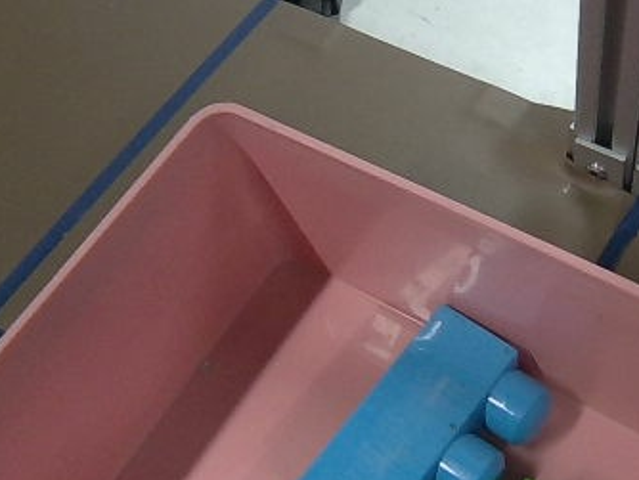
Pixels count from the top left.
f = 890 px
Prompt: What's the z-distance of point (x=110, y=343) from the camera?
Response: 350mm

Prompt: What's the z-distance of point (x=381, y=184) from the camera?
Response: 313mm

Prompt: What's the z-distance of point (x=2, y=209) from the camera?
Response: 484mm

Prompt: What's the z-distance of point (x=427, y=75) from the camera?
Response: 463mm

